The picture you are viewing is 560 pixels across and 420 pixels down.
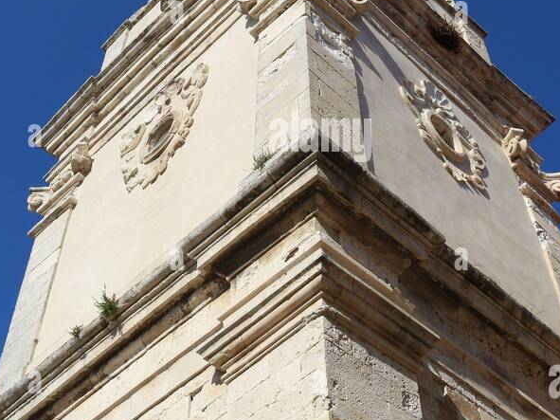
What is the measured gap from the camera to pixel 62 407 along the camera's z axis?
6472mm

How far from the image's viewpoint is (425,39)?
9.16 meters

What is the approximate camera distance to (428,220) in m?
6.35

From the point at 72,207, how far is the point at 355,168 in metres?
4.77

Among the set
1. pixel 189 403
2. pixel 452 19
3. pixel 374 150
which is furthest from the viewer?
pixel 452 19

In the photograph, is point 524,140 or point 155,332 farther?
point 524,140

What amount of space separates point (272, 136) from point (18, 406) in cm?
284

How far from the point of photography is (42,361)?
693 centimetres

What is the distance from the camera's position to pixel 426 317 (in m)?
5.50

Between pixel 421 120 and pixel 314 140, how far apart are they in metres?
2.80

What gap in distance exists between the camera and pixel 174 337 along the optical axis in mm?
5707

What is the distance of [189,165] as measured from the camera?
7.30 meters

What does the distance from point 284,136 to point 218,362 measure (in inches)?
71.2

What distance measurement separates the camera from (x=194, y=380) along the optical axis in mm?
5287

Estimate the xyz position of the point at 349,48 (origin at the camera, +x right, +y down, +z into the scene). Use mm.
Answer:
(571, -1326, 7203)

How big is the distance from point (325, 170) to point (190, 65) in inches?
157

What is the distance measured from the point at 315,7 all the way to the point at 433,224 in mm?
2150

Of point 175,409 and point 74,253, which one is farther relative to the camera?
point 74,253

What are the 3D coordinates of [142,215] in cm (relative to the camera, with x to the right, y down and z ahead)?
(-116, 5, 754)

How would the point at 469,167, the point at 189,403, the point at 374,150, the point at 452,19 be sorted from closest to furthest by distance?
the point at 189,403
the point at 374,150
the point at 469,167
the point at 452,19

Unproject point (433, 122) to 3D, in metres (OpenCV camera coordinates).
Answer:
(1.41, -0.80, 8.00)

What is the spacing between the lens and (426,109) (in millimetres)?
8107
